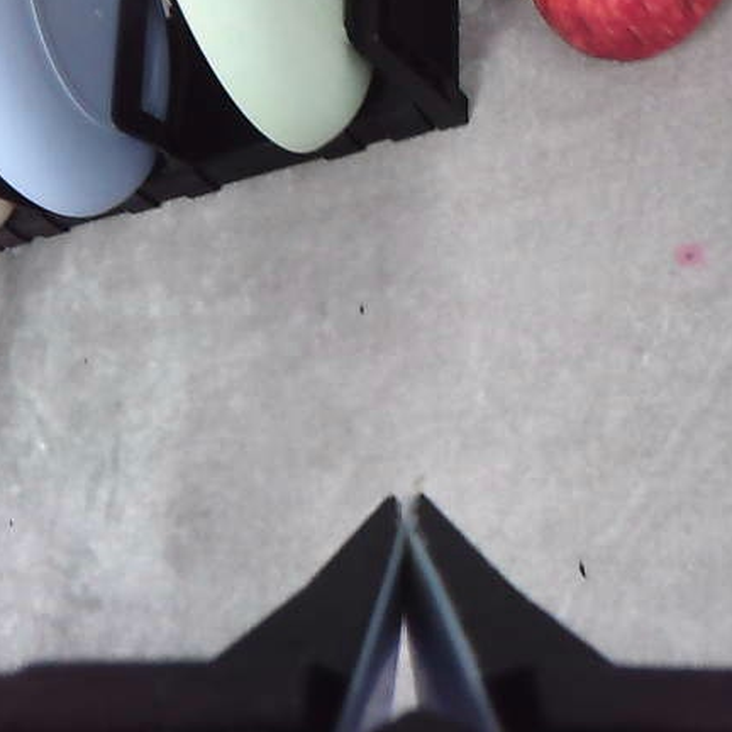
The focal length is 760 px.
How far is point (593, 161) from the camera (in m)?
0.334
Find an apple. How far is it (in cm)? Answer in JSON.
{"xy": [624, 12], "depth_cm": 28.4}
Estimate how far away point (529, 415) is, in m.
0.332
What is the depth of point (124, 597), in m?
0.446
